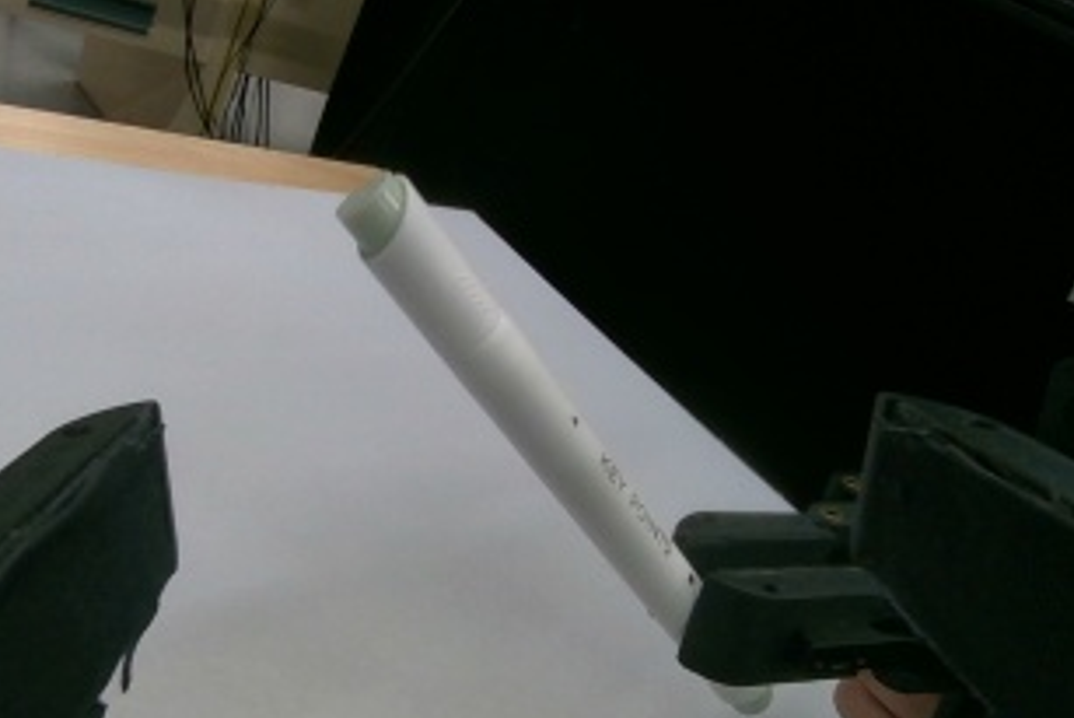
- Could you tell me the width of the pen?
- around 12 mm
